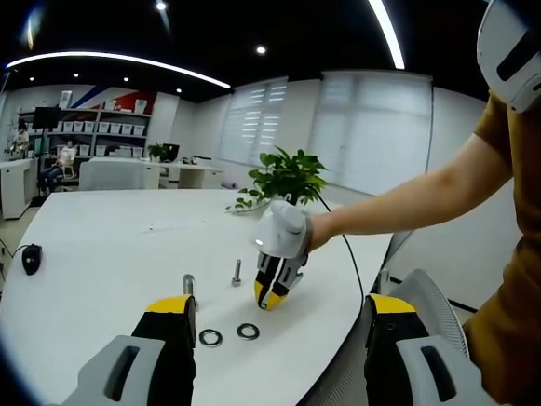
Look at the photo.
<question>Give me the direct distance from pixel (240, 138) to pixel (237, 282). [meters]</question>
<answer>3.76 meters</answer>
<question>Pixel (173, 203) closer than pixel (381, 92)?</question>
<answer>Yes</answer>
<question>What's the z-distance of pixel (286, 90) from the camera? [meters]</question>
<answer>3.05 meters</answer>
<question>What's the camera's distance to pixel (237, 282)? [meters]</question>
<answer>0.38 meters</answer>
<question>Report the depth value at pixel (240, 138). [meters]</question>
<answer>3.80 meters</answer>
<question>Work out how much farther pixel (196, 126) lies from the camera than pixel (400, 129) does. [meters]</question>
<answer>3.12 meters</answer>
